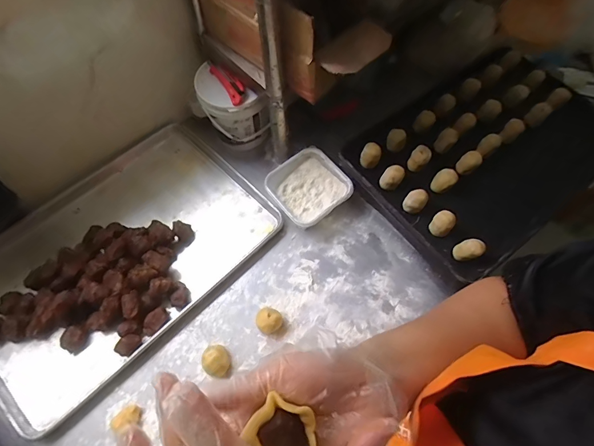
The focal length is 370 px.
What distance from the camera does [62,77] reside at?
72.3cm

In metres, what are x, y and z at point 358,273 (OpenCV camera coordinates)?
(0.134, 0.109, 0.791)

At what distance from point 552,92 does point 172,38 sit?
0.99 meters

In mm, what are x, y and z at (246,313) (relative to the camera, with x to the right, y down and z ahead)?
(-100, 181, 745)

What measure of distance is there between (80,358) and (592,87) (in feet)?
4.59

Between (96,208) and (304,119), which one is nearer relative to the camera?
(96,208)

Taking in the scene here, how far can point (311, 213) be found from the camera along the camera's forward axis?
0.82m

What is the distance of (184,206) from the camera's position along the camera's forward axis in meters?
0.87

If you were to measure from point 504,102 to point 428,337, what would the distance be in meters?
0.80

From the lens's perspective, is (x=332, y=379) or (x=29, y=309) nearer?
(x=332, y=379)

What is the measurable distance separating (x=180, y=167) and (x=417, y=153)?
1.864 feet

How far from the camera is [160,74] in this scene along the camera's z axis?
1102mm

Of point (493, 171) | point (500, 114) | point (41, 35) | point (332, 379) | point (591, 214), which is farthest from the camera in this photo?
point (591, 214)

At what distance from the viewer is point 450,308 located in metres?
0.35

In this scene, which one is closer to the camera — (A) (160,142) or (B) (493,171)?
(B) (493,171)

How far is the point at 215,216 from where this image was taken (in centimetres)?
86.4

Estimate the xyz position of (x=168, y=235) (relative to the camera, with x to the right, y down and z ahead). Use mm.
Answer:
(-265, 27, 780)

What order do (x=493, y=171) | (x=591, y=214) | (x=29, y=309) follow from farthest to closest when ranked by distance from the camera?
(x=591, y=214) > (x=493, y=171) > (x=29, y=309)

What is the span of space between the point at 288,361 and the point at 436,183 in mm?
641

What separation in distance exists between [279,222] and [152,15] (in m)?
0.63

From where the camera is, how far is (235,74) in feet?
2.64

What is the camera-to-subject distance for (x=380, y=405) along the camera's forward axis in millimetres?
267

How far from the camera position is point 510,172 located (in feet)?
2.69
